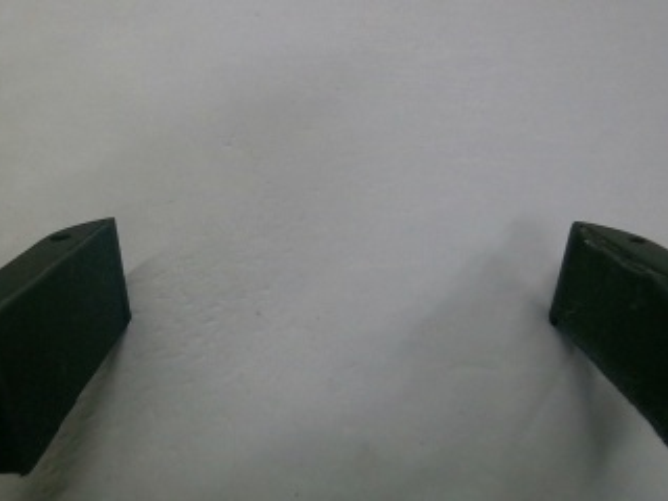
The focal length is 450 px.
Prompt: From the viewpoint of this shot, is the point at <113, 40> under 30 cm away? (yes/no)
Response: yes

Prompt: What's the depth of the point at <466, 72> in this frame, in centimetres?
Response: The depth is 12.8 cm.

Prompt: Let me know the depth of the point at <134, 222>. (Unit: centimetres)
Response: 10.3 cm, roughly.

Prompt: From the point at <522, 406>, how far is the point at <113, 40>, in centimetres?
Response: approx 13.9 cm

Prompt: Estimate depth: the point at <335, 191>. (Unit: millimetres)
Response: Maybe 109 mm.

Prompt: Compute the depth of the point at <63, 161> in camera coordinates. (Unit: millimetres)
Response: I'd estimate 108 mm.

